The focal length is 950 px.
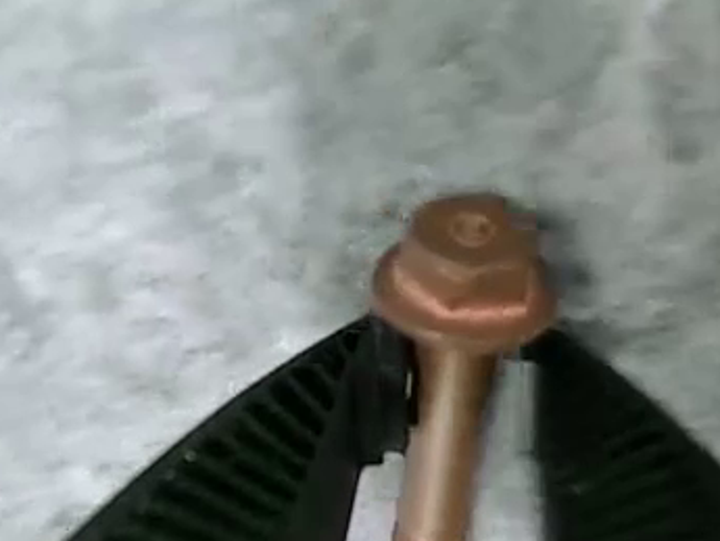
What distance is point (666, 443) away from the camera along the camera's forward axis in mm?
98

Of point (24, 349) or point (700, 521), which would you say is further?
point (24, 349)

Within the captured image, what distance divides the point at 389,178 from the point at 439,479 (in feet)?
0.12

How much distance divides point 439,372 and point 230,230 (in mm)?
28

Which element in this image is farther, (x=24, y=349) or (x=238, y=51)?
(x=24, y=349)

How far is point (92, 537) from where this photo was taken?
94 millimetres

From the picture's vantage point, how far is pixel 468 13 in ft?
0.30

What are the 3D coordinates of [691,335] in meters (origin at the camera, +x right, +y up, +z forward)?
(0.039, -0.008, 0.111)

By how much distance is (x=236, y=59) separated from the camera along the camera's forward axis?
98 mm

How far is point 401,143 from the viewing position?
3.98 inches

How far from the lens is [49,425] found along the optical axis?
0.13 m

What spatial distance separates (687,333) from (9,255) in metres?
0.08

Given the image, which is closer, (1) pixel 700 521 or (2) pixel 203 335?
(1) pixel 700 521

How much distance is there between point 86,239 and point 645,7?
0.218 ft

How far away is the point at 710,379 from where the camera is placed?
0.375ft

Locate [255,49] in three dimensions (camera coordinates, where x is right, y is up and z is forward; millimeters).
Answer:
(-11, 23, 97)

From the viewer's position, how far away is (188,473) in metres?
0.10

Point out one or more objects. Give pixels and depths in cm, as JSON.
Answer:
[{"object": "bolt", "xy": [443, 458], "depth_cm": 11.3}]
